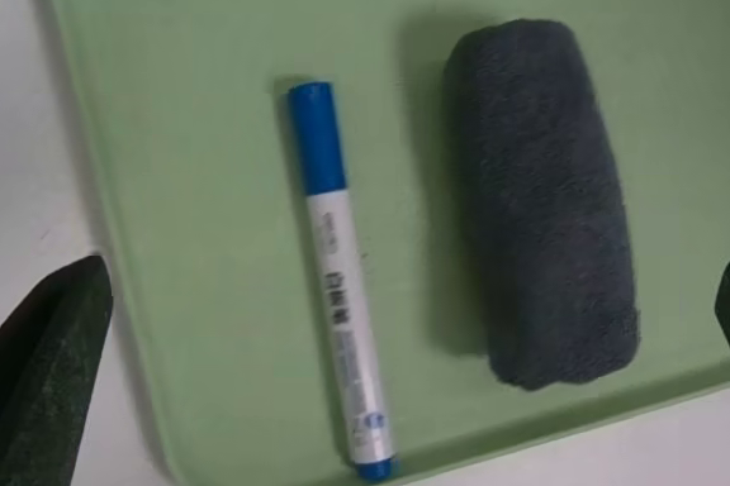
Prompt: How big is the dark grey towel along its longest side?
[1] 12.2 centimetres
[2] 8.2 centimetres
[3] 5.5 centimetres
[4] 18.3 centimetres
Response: [1]

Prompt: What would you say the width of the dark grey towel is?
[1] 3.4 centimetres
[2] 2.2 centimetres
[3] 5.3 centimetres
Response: [3]

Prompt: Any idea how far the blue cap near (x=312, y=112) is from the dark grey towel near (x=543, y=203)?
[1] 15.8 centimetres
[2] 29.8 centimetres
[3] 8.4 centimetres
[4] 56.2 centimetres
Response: [3]

